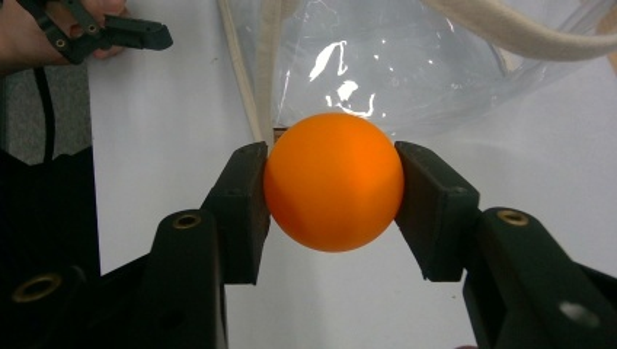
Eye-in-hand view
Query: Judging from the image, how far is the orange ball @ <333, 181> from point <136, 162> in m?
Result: 0.270 m
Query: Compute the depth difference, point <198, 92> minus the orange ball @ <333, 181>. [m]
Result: 0.223 m
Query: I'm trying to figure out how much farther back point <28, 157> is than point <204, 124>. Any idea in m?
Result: 0.714 m
